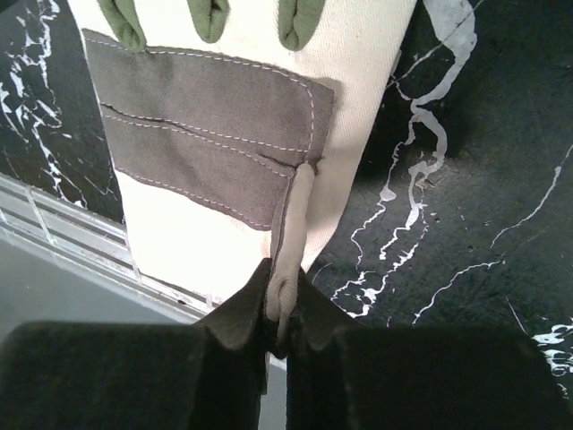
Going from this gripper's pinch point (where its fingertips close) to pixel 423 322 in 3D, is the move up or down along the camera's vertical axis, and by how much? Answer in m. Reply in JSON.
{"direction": "down", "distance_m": 0.040}

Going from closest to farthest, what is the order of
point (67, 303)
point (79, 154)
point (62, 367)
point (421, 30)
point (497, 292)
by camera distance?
point (62, 367), point (421, 30), point (497, 292), point (79, 154), point (67, 303)

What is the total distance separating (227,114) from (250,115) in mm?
10

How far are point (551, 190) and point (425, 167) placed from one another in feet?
0.151

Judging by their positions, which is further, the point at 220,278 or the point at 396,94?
the point at 220,278

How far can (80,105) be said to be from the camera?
192mm

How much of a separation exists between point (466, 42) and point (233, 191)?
10.9 cm

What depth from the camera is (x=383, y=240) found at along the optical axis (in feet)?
0.571

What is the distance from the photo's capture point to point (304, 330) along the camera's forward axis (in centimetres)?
7.3

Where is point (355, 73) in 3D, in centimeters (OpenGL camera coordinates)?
(2.4, 5.0, -12.0)

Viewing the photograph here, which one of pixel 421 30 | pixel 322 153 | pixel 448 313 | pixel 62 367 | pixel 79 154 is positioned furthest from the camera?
pixel 79 154

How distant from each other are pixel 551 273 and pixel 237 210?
14.5 centimetres

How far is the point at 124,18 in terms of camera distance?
0.447 ft

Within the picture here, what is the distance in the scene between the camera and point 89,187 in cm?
23.7

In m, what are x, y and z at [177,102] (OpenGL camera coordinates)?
(-0.047, 0.050, -0.151)

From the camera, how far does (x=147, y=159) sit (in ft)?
0.580

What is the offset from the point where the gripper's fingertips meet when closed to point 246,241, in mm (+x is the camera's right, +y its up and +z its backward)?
(-19, 8, -36)

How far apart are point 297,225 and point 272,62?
2.36 inches

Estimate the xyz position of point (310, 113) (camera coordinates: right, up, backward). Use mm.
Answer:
(9, 39, -130)

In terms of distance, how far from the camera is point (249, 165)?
0.504ft

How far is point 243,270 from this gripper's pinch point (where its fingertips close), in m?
0.059

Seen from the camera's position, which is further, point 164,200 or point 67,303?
point 67,303

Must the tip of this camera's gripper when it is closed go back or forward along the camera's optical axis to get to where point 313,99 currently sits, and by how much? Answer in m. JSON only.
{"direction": "back", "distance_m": 0.022}

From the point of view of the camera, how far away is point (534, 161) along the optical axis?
127 mm

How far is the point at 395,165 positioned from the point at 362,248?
0.052m

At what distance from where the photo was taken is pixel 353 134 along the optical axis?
5.27 inches

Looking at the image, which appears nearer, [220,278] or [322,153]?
[322,153]
